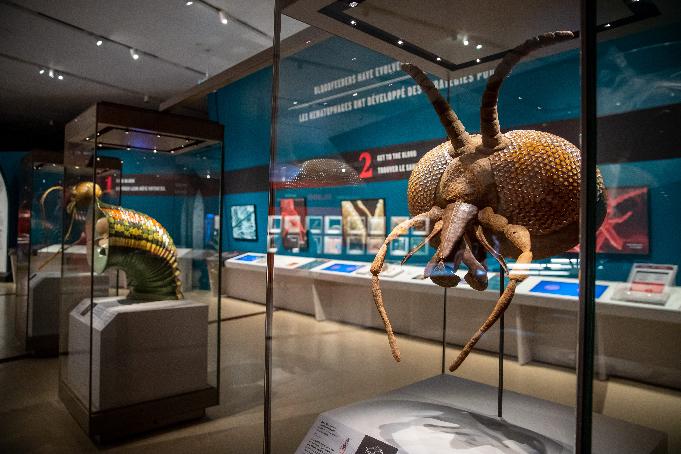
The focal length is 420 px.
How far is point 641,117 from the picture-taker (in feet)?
2.24

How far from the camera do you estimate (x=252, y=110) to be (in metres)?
4.38

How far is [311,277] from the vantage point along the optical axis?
1.58 meters

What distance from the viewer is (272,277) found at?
144 centimetres

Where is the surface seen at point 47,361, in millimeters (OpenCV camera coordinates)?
(-2346, 1075, 3340)

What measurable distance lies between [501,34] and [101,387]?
7.72 feet

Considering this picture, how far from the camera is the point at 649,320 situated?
662mm

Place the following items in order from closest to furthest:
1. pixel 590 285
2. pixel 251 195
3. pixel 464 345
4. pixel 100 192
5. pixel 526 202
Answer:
pixel 590 285
pixel 526 202
pixel 464 345
pixel 100 192
pixel 251 195

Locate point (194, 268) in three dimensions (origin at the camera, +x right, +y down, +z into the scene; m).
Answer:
(-0.88, 0.25, 2.51)

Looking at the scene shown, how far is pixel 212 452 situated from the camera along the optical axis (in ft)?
6.68

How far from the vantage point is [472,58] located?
3.71 ft

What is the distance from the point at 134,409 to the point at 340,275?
1.52 metres

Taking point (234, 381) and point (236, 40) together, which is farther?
point (236, 40)

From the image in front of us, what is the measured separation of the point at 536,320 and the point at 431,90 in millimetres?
611

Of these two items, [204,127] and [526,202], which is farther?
[204,127]

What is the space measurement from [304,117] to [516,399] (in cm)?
109

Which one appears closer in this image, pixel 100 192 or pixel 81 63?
pixel 100 192

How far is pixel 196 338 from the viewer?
241cm

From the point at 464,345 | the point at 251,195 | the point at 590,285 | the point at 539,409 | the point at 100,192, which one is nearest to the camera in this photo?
the point at 590,285

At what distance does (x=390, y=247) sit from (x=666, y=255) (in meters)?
0.80

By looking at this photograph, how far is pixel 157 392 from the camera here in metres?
2.30

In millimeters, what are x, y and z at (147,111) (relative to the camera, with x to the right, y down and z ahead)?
(-1071, -640, 2312)

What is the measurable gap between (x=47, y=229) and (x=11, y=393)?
51.2 inches
